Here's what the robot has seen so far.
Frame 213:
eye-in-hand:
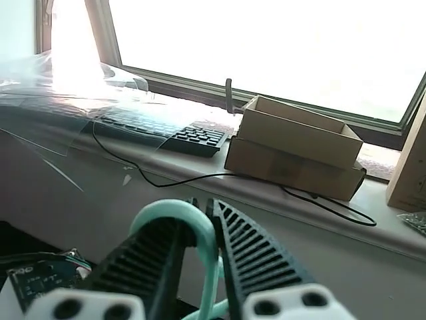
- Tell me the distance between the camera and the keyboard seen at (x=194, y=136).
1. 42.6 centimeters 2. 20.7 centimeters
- 1.
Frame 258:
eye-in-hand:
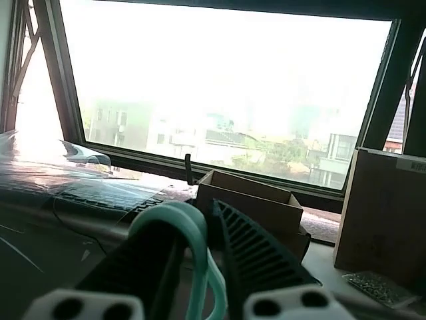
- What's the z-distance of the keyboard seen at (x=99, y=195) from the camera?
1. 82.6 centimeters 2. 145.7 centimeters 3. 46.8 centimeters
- 3.
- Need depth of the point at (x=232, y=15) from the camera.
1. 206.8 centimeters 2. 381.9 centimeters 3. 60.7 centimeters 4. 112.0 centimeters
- 3.
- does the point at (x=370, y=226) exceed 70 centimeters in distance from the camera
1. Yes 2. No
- 2.
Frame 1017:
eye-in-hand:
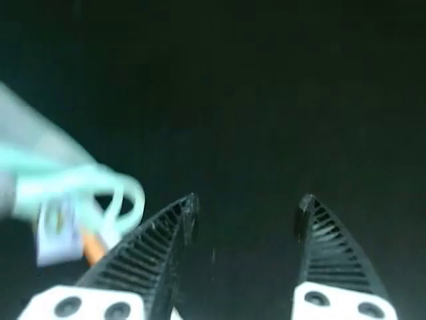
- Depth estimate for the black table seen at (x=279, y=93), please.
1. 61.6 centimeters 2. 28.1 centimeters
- 2.
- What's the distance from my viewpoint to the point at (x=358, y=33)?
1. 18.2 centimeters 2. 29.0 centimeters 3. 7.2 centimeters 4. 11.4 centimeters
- 2.
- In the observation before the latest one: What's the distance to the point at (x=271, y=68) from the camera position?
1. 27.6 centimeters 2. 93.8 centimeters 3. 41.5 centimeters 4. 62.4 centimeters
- 4.
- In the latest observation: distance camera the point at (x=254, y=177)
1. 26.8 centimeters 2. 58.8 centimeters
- 1.
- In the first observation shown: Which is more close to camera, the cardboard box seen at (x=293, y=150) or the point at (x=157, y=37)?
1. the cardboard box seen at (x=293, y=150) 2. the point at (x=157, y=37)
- 1.
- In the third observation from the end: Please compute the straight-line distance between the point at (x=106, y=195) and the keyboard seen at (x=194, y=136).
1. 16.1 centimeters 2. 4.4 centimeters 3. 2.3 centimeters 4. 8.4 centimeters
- 1.
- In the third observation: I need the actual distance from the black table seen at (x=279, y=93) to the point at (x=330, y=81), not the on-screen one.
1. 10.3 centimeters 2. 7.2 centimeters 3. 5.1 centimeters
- 3.
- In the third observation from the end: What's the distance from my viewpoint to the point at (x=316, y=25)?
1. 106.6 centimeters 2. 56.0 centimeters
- 2.
